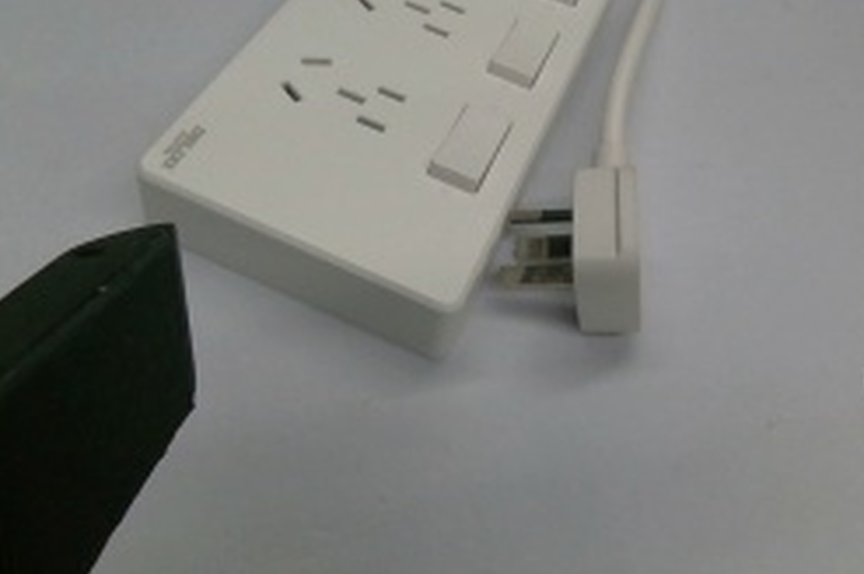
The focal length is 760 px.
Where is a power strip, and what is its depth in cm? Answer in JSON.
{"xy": [337, 169], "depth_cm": 19.0}
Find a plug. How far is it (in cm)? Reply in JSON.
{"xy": [578, 253], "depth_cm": 18.0}
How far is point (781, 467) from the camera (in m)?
0.193
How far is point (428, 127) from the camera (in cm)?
20.4
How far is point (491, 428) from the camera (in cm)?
18.5
